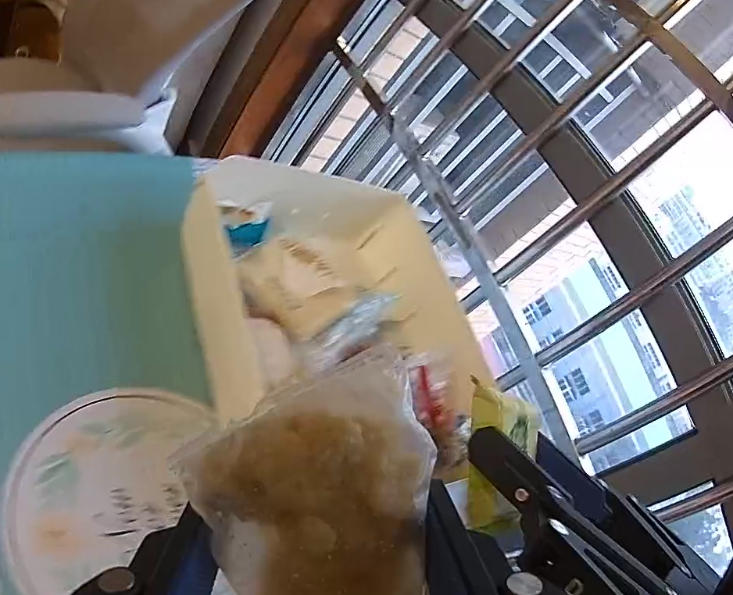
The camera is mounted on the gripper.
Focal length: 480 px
Which is the more faraway one, the point at [90, 176] or the point at [159, 400]? Format: JSON
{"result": "point at [90, 176]"}
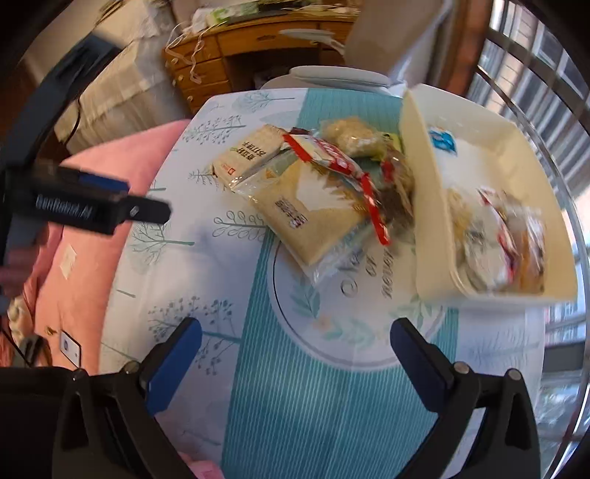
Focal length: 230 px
Which is the more faraway one, the point at [252, 99] or the point at [125, 130]? Format: JSON
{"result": "point at [125, 130]"}
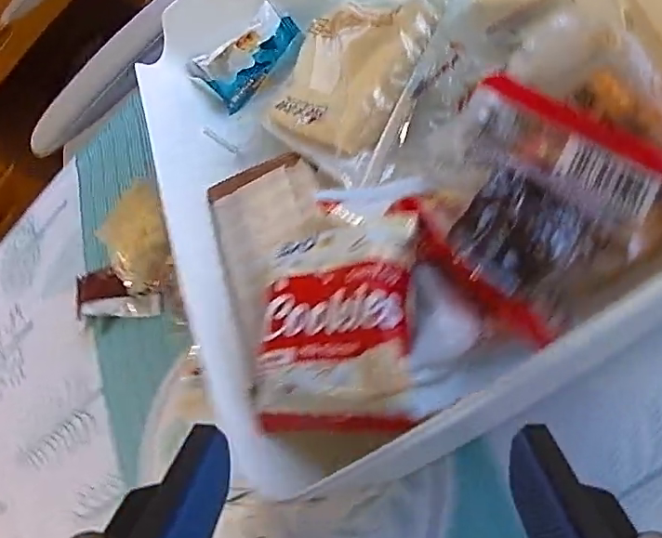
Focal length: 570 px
Which is the more faraway one, the point at [318, 186] or the point at [301, 423]? Format: JSON
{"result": "point at [318, 186]"}
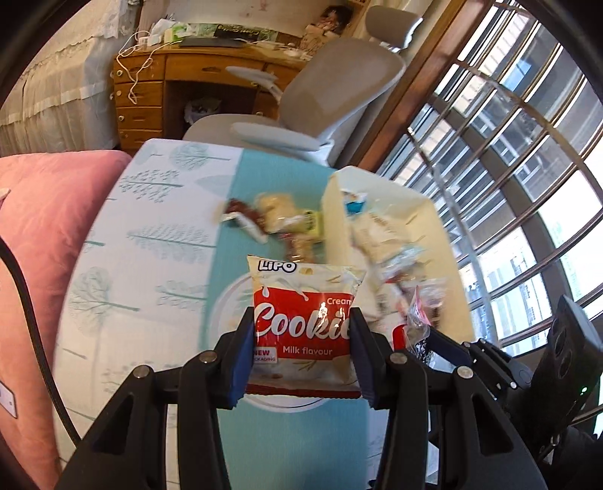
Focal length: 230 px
Which is the more faraway one, the point at [273, 147] or the point at [266, 81]? Format: JSON
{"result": "point at [266, 81]"}
